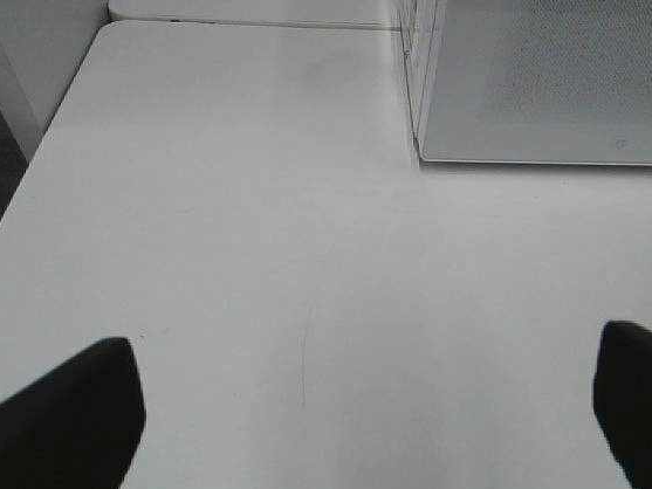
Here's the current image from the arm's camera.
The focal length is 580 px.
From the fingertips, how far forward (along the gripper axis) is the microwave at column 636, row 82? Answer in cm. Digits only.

38.2

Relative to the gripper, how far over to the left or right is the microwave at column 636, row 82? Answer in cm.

21.9 right

